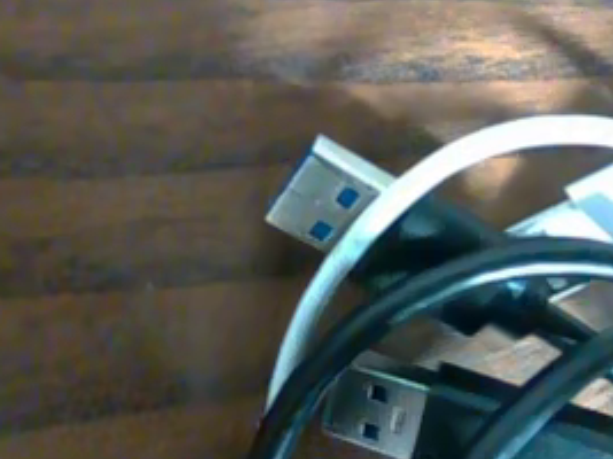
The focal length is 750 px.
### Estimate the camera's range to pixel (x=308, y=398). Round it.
8cm

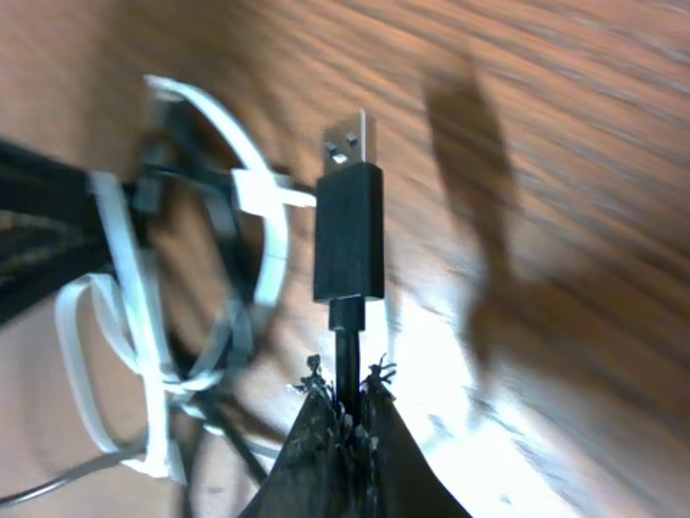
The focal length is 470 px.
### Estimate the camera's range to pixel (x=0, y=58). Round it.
25cm

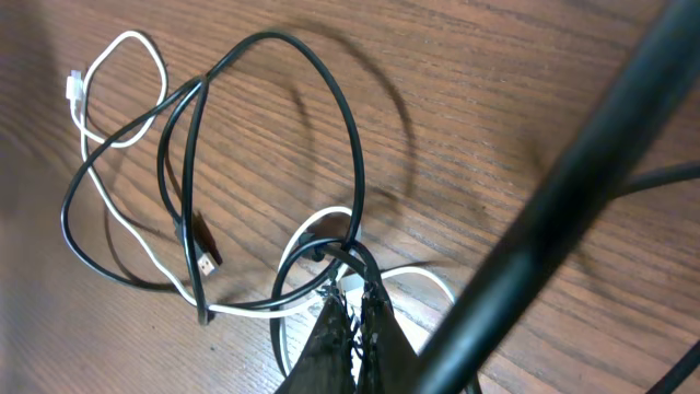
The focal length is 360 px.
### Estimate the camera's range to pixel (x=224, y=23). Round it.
24cm

